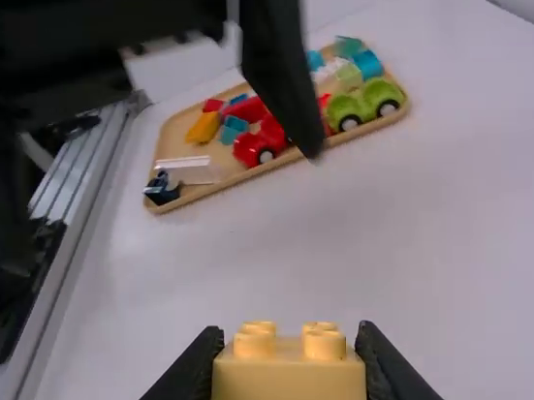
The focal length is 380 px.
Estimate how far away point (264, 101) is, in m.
0.158
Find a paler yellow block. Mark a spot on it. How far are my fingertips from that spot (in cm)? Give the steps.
Where the fingertips would meet: pixel (287, 345), depth ≈ 9.5 cm
Paler yellow block: pixel (299, 384), depth ≈ 7.6 cm
Forward = object depth - fingertip depth = 7.6 - 9.5 = -1.9 cm
Right of the fingertips ≈ 0.2 cm
Down from the fingertips ≈ 0.1 cm
Total distance = sqrt(forward^2 + right^2 + down^2) = sqrt((-1.9)^2 + 0.2^2 + 0.1^2) = 1.9 cm
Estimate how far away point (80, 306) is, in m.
0.442
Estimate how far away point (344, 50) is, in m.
0.603
